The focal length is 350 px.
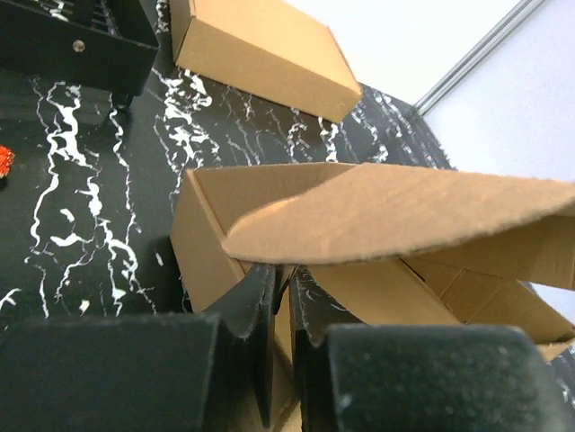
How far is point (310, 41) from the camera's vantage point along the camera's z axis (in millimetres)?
512

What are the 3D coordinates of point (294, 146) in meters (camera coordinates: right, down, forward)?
(0.007, -0.093, 0.449)

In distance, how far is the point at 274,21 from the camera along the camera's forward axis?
1.580ft

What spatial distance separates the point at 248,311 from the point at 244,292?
0.59 inches

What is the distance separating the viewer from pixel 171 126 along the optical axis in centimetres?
34.7

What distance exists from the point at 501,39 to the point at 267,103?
59.7 centimetres

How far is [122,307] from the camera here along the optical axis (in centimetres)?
22.9

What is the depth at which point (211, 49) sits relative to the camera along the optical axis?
40.1cm

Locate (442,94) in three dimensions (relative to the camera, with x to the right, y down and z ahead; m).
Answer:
(0.370, -0.299, 0.837)

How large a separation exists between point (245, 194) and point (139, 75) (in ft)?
0.529

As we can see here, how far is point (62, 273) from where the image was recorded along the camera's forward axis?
220 mm

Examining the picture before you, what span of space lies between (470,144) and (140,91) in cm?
71.9

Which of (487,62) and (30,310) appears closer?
(30,310)

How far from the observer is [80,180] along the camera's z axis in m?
0.262

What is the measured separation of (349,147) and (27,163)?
405 millimetres

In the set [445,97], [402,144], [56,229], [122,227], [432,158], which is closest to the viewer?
[56,229]

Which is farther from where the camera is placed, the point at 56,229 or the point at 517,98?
the point at 517,98

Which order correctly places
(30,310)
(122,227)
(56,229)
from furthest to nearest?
(122,227) > (56,229) > (30,310)

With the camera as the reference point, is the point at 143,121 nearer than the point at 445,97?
Yes

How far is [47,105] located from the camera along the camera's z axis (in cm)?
28.3

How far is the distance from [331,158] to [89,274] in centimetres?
33.7

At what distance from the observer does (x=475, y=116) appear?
77.9 centimetres

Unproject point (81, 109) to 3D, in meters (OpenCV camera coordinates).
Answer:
(-0.179, -0.095, 0.299)
